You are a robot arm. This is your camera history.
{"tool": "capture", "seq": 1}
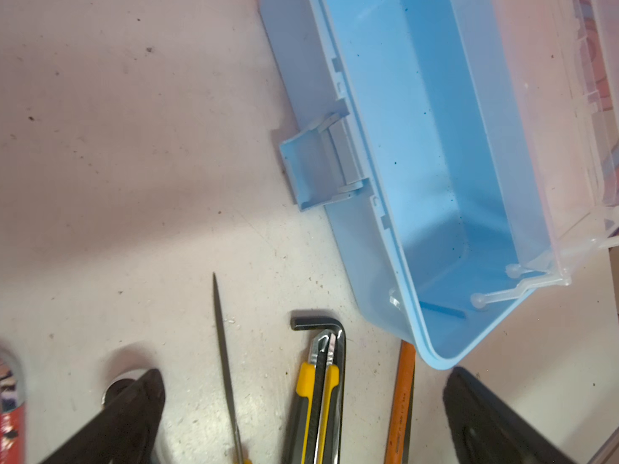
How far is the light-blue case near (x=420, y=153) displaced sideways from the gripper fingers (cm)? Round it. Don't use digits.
right eleven centimetres
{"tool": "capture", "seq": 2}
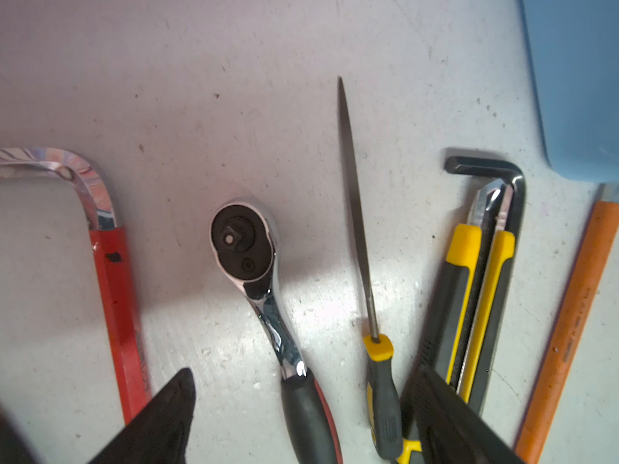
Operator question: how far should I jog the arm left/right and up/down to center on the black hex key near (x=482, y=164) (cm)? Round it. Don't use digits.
right nine centimetres, up five centimetres
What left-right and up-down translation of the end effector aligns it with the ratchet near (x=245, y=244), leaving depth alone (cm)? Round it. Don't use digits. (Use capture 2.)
left two centimetres, up three centimetres
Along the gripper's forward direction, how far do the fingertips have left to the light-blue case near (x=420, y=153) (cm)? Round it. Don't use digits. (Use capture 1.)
twenty centimetres
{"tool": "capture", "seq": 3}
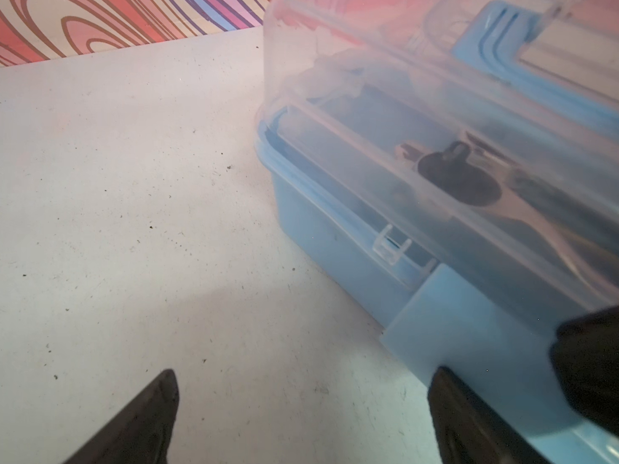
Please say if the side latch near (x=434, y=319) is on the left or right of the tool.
right
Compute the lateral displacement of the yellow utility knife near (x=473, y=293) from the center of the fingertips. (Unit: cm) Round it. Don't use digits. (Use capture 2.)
right nine centimetres
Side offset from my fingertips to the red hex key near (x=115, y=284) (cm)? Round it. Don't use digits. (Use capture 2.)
left seven centimetres
